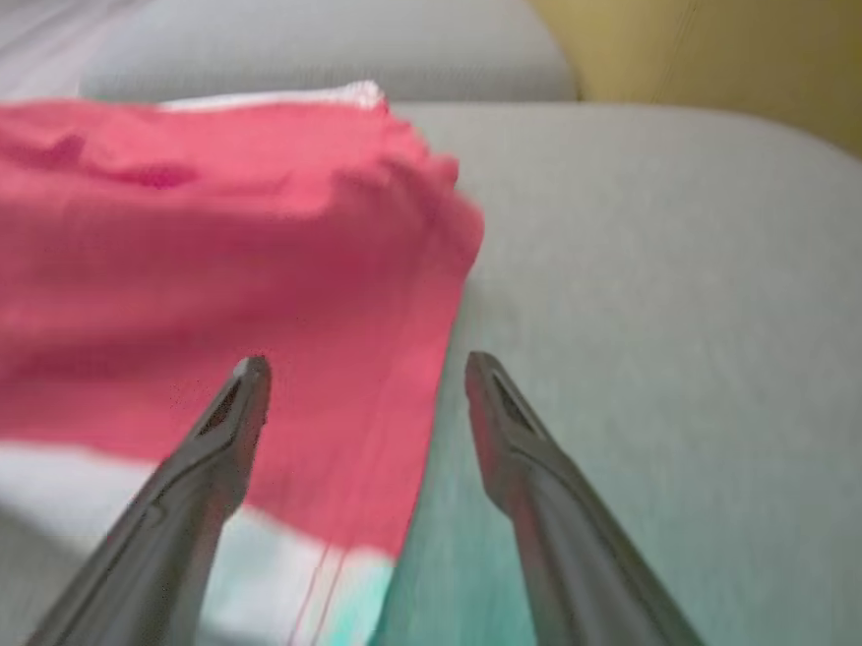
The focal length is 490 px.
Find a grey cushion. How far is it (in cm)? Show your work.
Location: (300, 13)
Edge pixels: (131, 19), (537, 19)
Size in pixels = 537 - 131 = 406 px
Real size ≈ 48.6 cm
Depth = focal length × real size / size in pixels = 490 × 48.6 / 406 = 58.7 cm
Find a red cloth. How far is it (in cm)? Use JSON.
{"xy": [16, 268], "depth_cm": 13.1}
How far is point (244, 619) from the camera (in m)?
0.110
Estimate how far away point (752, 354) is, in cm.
16.7
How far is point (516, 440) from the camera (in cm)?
8.4
